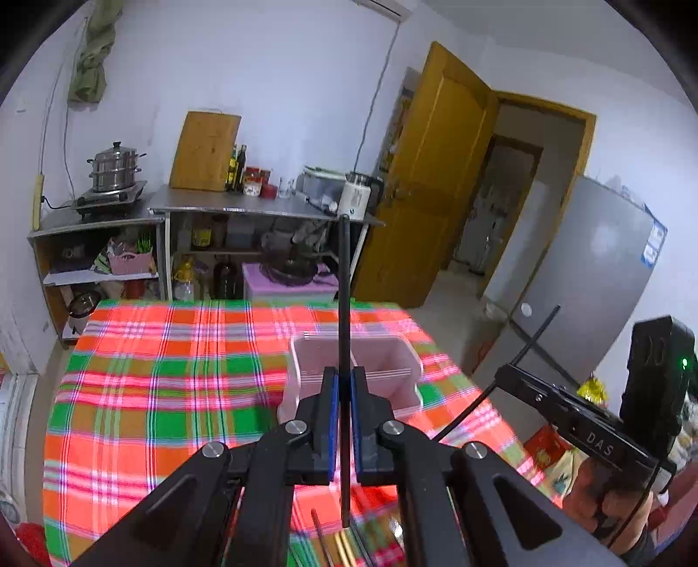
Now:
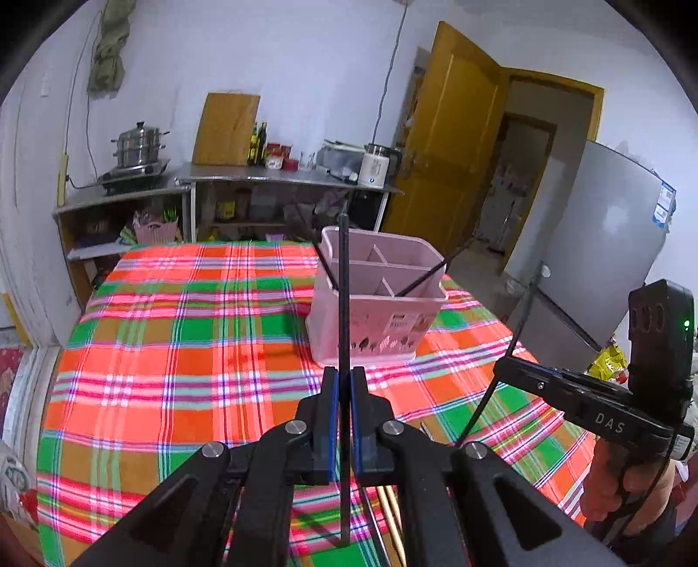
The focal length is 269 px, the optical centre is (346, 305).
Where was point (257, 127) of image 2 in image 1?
[236, 150]
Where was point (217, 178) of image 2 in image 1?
[192, 209]
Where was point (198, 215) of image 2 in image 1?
[173, 244]
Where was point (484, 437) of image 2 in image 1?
hidden
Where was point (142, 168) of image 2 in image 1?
[117, 194]
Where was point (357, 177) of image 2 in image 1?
[336, 207]
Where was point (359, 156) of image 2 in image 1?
[339, 184]
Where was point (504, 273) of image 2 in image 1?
[484, 296]
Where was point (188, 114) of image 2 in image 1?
[166, 134]
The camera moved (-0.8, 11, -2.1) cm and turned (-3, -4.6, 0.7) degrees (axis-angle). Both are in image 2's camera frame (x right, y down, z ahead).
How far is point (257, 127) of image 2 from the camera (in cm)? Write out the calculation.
Match in image 1: (236, 150)
Lens distortion: too large to triangulate
Depth by eye ≈ 123.6 cm
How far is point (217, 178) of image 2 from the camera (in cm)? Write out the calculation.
Match in image 1: (192, 209)
Lens distortion: too large to triangulate
Depth by eye ≈ 97.6 cm
